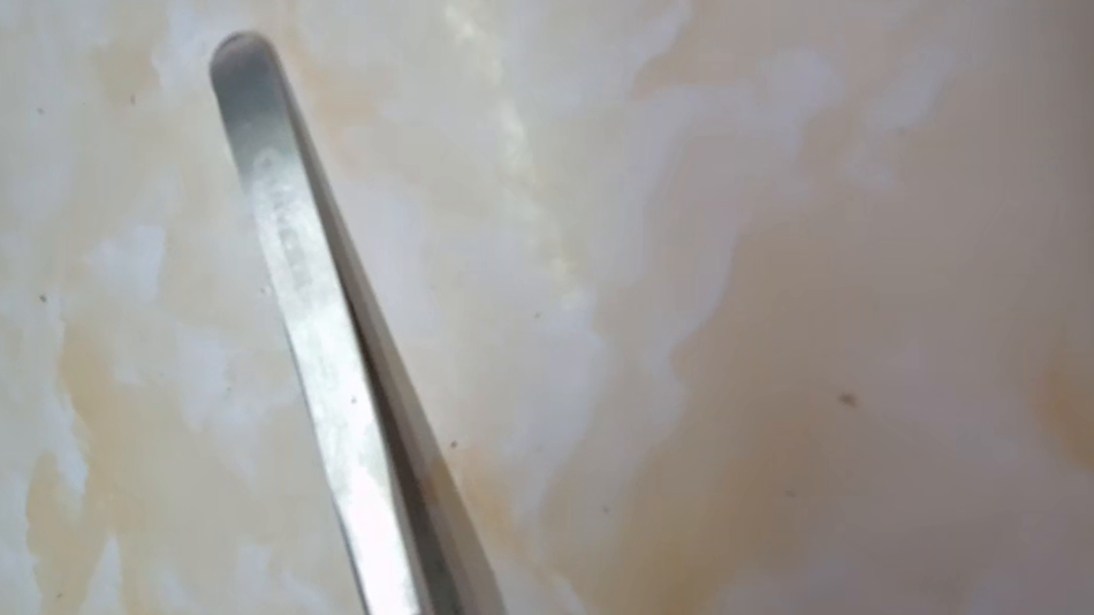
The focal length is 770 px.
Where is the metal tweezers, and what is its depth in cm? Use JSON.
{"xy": [405, 523], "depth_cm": 11.2}
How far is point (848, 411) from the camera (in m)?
0.093
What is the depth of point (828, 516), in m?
0.096
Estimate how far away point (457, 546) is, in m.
0.111
